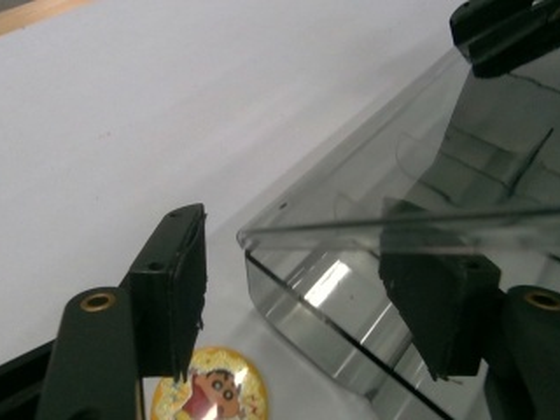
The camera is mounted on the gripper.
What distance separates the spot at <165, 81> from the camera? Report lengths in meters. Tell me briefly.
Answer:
Approximately 0.275 m.
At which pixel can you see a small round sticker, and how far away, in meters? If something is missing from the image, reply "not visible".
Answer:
<207, 387>, 0.144 m
